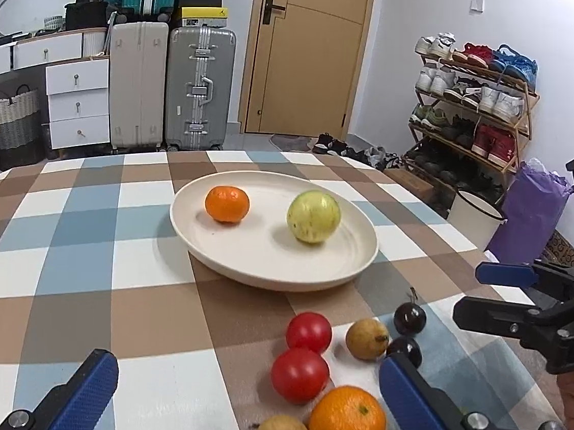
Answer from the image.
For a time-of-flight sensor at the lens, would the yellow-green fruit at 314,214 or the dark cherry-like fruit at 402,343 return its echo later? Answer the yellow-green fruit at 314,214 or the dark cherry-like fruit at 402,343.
the yellow-green fruit

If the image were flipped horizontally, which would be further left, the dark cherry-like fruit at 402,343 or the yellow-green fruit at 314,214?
the dark cherry-like fruit

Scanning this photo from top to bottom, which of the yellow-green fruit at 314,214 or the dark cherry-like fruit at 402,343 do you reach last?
the dark cherry-like fruit

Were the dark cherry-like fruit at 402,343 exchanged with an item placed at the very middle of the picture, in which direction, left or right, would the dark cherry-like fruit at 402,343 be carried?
left

